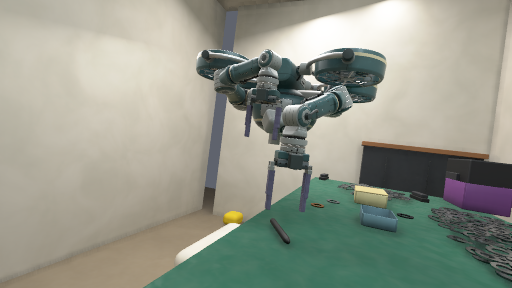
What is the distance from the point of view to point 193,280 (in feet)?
1.221

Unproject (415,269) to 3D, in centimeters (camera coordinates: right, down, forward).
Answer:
(32.4, 25.5, 50.7)

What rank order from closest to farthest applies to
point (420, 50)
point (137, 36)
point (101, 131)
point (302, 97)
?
point (302, 97), point (101, 131), point (137, 36), point (420, 50)

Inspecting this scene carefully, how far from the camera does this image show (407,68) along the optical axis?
239.3 cm

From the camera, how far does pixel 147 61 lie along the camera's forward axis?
7.050 feet

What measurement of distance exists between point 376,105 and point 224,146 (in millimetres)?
1734

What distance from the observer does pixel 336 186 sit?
5.178 feet

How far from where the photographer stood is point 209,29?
293.5cm

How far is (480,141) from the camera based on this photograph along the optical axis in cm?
217.4

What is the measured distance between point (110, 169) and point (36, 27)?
1013 mm

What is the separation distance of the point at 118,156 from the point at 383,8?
281.5 cm

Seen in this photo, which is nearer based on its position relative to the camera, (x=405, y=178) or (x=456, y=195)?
(x=456, y=195)

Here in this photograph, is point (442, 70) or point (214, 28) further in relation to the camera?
point (214, 28)

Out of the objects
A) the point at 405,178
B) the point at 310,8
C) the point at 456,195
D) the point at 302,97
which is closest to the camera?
the point at 302,97

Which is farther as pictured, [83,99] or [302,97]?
[83,99]

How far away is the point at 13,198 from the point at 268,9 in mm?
2847

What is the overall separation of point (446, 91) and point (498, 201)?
1370 mm

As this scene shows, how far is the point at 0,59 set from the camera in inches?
50.30

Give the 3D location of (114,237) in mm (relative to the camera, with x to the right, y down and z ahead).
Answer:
(-1161, 767, 2053)

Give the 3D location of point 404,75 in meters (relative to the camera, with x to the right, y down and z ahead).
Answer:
(1.425, -0.657, 2.400)

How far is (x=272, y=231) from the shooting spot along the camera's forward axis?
62.3cm

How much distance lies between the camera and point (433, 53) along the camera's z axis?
2.322m

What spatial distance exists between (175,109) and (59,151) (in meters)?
1.129
